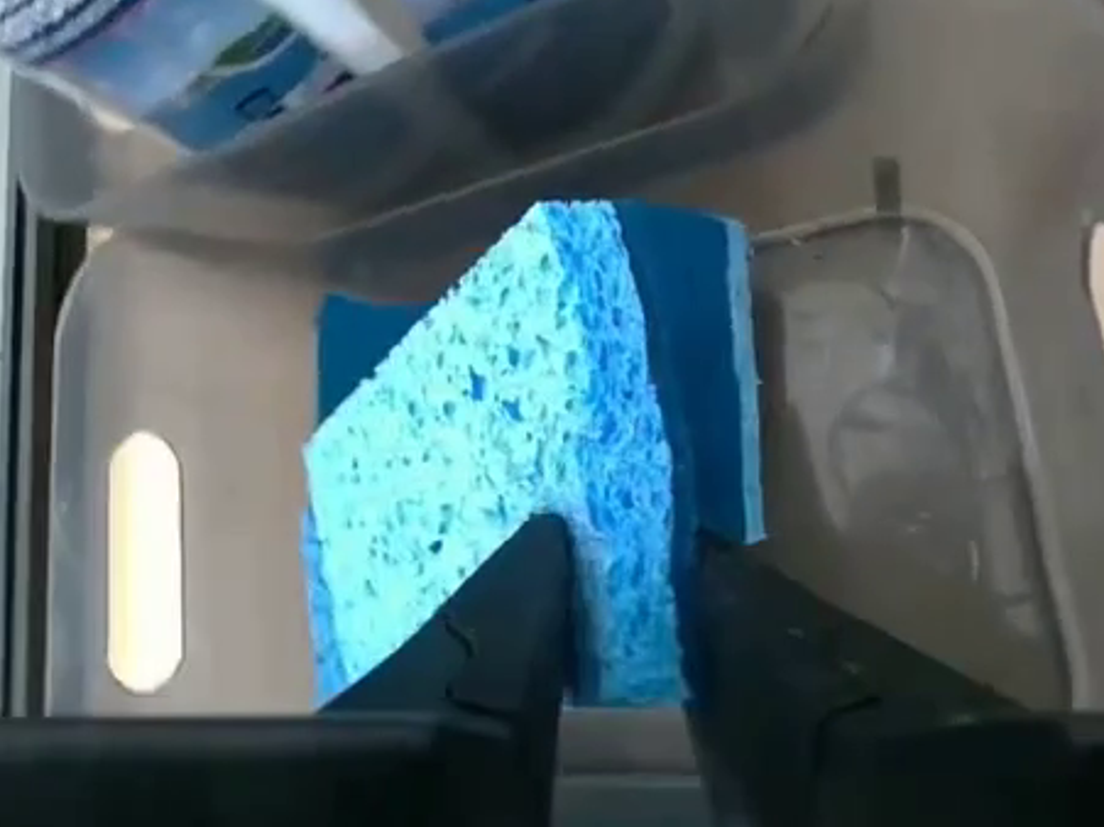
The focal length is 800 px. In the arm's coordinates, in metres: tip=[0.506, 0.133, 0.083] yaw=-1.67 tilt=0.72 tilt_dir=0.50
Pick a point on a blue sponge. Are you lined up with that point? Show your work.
Blue sponge: pixel (522, 480)
Where the gripper would land if lowered straight down: (603, 540)
Gap right in the picture ≈ -0.008 m
Gap up in the picture ≈ 0.007 m
Picture right, in the arm's axes = (cos(yaw), sin(yaw)) = (cos(-1.67), sin(-1.67)) = (-0.099, -0.995)
Picture up, in the arm's axes = (-sin(yaw), cos(yaw)) = (0.995, -0.099)
Move = gap right × picture right + gap up × picture up = -0.008 × (-0.099, -0.995) + 0.007 × (0.995, -0.099) = (0.008, 0.007) m
New position = tip + move = (0.506, 0.133) + (0.008, 0.007) = (0.514, 0.140) m
Length of the move = √(0.008² + 0.007²) = 0.011 m
Lined up (within 0.02 m)? 0.011 < 0.02, so yes
